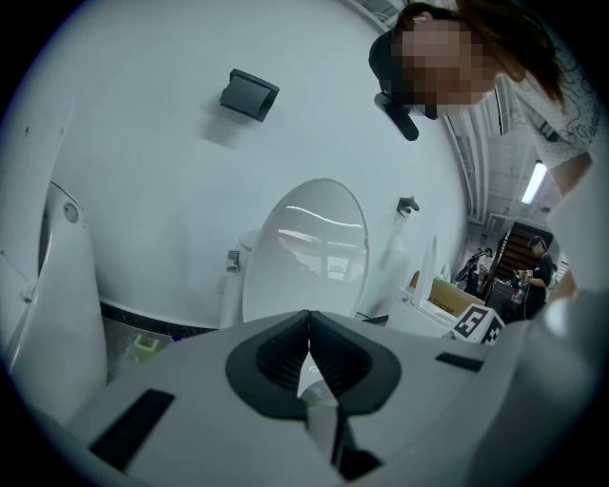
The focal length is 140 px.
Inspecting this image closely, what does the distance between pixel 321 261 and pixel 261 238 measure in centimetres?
15.7

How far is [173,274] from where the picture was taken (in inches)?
17.00

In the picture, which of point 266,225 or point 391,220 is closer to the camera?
point 266,225

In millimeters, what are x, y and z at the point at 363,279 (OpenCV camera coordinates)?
(181, 112, 425)

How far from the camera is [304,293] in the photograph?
33.4cm

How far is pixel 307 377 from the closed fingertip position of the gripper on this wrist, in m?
0.279

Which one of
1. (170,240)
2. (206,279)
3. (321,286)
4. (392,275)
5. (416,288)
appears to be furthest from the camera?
(392,275)

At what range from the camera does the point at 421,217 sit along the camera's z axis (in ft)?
3.561

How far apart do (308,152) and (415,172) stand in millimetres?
938

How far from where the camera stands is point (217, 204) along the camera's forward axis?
0.448 metres

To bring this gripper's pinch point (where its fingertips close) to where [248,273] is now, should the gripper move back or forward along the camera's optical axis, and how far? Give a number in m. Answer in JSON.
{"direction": "forward", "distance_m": 0.155}

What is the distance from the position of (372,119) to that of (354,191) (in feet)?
1.492

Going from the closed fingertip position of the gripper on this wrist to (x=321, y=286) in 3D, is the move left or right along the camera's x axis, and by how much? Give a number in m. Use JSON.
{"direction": "right", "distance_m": 0.033}

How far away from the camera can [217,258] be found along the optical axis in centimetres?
49.6

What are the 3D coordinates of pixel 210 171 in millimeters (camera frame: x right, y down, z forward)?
(-322, -245, 409)

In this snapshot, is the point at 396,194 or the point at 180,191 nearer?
the point at 180,191

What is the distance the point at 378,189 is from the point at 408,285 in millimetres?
1219

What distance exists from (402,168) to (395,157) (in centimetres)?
10.8

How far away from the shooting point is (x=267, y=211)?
53.3 centimetres

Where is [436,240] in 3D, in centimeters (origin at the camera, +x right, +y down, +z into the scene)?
(105.9, -2.7, 92.4)

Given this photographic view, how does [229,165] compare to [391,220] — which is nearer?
[229,165]

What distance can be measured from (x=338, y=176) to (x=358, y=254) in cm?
40.4

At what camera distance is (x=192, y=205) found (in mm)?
412

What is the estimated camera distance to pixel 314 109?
483 millimetres

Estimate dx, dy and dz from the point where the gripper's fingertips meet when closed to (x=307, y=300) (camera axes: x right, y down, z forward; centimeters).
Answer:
(-0.1, 8.7, 23.0)

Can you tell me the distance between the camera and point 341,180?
2.080 ft

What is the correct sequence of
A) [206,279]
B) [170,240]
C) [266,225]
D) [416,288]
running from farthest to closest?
1. [416,288]
2. [206,279]
3. [170,240]
4. [266,225]
